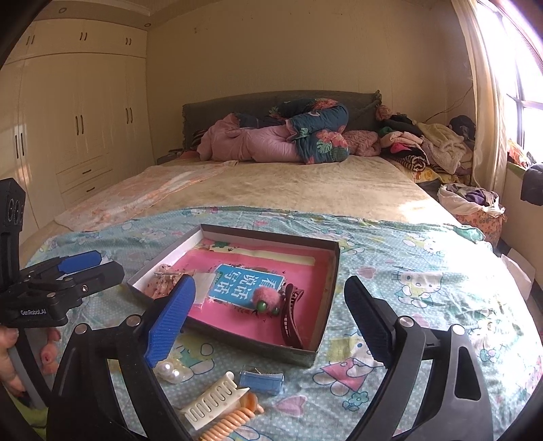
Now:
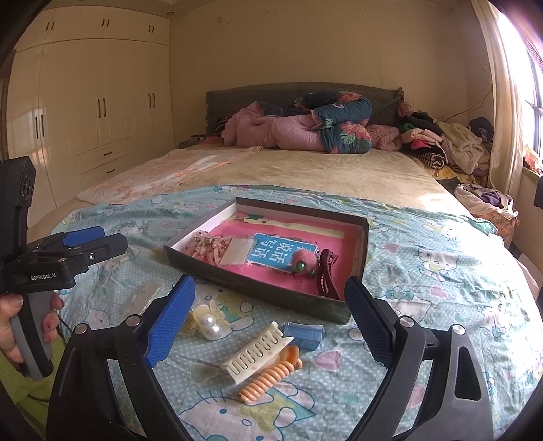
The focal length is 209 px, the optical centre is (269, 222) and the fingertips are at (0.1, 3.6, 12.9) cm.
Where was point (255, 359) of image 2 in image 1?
[211, 408]
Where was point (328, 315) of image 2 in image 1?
[290, 360]
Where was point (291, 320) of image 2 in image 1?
[249, 368]
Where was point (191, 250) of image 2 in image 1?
[153, 288]
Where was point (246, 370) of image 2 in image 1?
[204, 418]
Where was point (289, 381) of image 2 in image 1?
[250, 425]
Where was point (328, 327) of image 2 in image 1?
[291, 372]
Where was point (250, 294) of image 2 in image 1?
[211, 335]
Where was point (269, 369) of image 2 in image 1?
[228, 416]
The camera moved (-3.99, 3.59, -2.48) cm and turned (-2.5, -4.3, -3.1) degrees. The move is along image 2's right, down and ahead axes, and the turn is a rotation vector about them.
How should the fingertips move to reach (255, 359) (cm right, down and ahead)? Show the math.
In image 1: (211, 408)
Lens distortion: too large to triangulate
Estimated depth ≈ 16.6 cm
Right of the camera ≈ -1.3 cm
Down from the camera ≈ 12.8 cm
From the fingertips = (right, down, depth) - fingertips = (-1.3, 12.8, 16.6) - (0.1, 3.6, 12.9) = (-1.4, 9.2, 3.7) cm
Would closing now pinch that exact spot? no
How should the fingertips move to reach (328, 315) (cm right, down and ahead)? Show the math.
In image 1: (290, 360)
Lens distortion: too large to triangulate
Estimated depth ≈ 22.2 cm
Right of the camera ≈ 6.9 cm
Down from the camera ≈ 11.0 cm
From the fingertips = (right, down, depth) - fingertips = (6.9, 11.0, 22.2) - (0.1, 3.6, 12.9) = (6.8, 7.4, 9.3) cm
Would closing now pinch that exact spot? no
